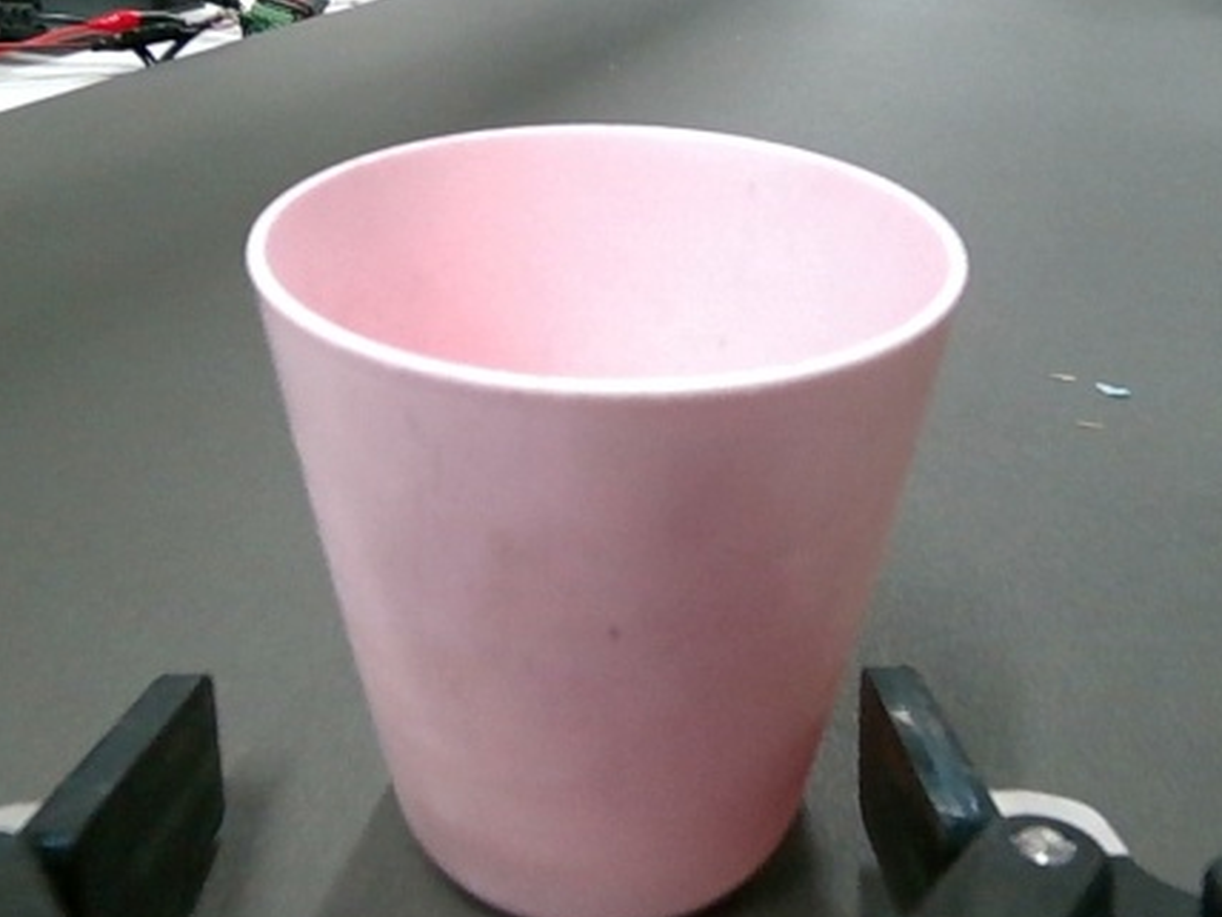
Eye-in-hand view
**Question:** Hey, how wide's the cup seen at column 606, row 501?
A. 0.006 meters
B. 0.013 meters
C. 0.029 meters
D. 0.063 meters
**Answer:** D

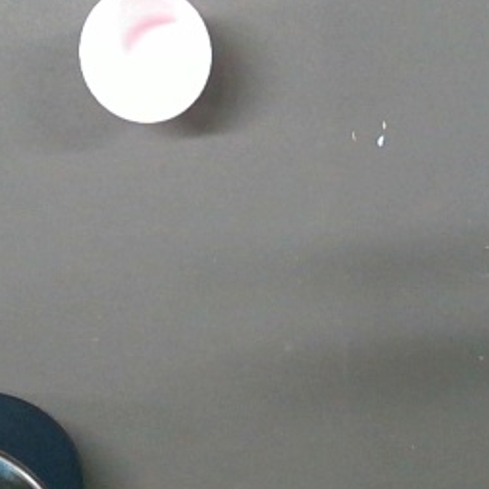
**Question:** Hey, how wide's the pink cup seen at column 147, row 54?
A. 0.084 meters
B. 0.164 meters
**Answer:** A

